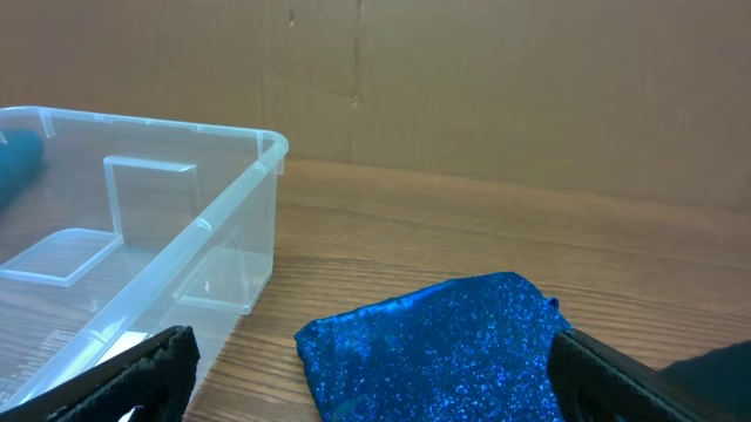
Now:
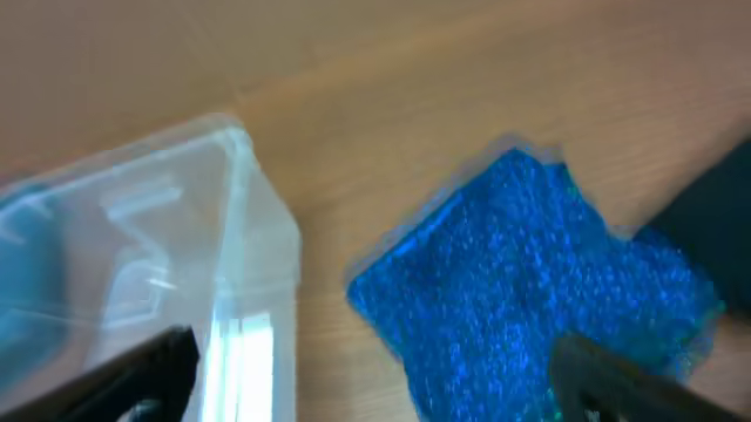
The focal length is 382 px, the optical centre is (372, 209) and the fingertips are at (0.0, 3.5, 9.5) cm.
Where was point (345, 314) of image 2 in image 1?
[281, 362]
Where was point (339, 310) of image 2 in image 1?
[277, 355]
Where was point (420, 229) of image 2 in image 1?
[404, 297]
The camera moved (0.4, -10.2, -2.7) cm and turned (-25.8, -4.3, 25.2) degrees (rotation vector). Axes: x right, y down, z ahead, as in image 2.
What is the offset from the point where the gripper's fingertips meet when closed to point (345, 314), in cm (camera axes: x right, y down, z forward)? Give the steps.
Same point in image 1: (281, 362)
Lens distortion: small
With the camera's turn undone = (281, 362) rotated by (25.8, 4.3, -25.2) degrees = (348, 202)
Disparity in y = 202 - 314 = -112 px
Pixels from centre = 202 - 209 = -7 px
Depth = (focal length · move down - pixels from centre · move ahead) / disparity = (382 · (-10.2) - (-7) · (-2.7)) / (-112) = (-3896.4 - 18.9) / (-112) = -3915.3 / (-112) = 35.0 cm
Right of the camera = (x - centre x) · depth / focal length = (345 - 372) · 35.0 / 382 = -2.5 cm
Down from the camera = (y - centre y) · depth / focal length = (314 - 209) · 35.0 / 382 = 9.6 cm
From the fingertips = (right, down, depth) - fingertips = (-2.5, 9.6, 35.0) - (0.0, 3.5, 9.5) = (-2.5, 6.1, 25.5) cm
Between the fingers? no
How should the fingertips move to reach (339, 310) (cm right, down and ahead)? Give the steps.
Same point in image 1: (277, 355)
Lens distortion: small
With the camera's turn undone = (277, 355) rotated by (25.8, 4.3, -25.2) degrees = (342, 199)
Disparity in y = 199 - 310 = -111 px
Pixels from centre = 199 - 209 = -10 px
Depth = (focal length · move down - pixels from centre · move ahead) / disparity = (382 · (-10.2) - (-10) · (-2.7)) / (-111) = (-3896.4 - 27) / (-111) = -3923.4 / (-111) = 35.3 cm
Right of the camera = (x - centre x) · depth / focal length = (339 - 372) · 35.3 / 382 = -3.0 cm
Down from the camera = (y - centre y) · depth / focal length = (310 - 209) · 35.3 / 382 = 9.3 cm
From the fingertips = (right, down, depth) - fingertips = (-3.0, 9.3, 35.3) - (0.0, 3.5, 9.5) = (-3.0, 5.8, 25.8) cm
Between the fingers? no
